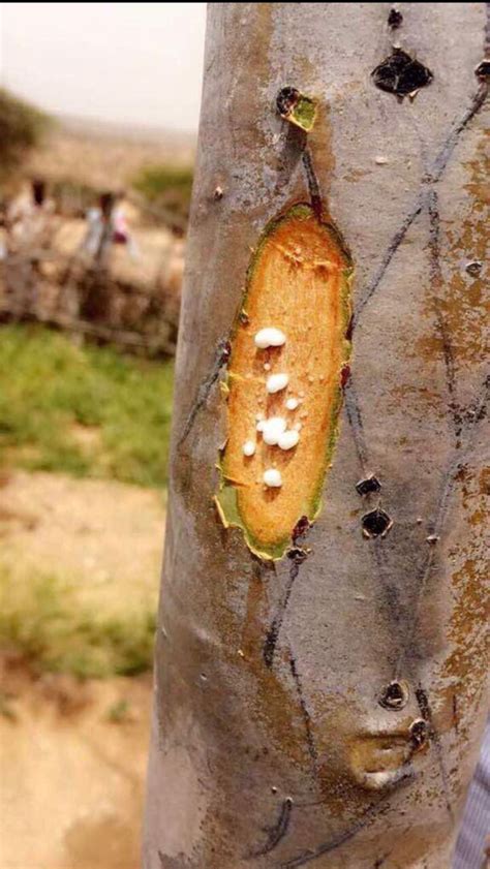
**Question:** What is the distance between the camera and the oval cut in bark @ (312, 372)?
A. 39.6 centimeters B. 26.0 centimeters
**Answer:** A

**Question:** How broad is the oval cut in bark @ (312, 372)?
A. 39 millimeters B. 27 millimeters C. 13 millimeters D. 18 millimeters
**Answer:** A

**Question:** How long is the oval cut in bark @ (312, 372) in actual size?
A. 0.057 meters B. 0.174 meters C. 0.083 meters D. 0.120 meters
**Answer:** D

